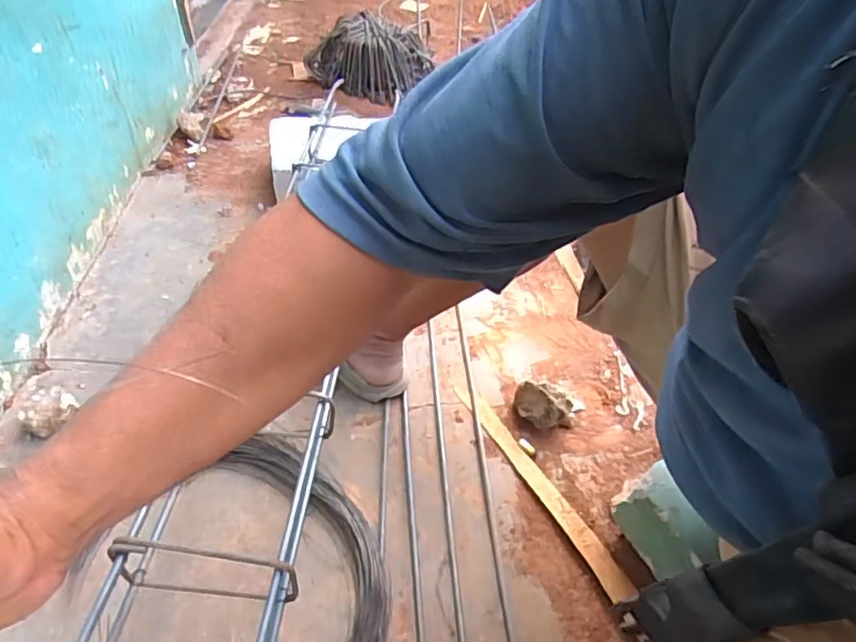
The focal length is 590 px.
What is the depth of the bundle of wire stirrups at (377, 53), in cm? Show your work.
Opposite edges: (387, 20), (324, 89)
Physical size ≈ 22.3 cm
Apparent size = √((387 - 324)² + (89 - 20)²) = 93 px
Depth = focal length · physical size / apparent size = 590 · 22.3 / 93 = 141.5 cm
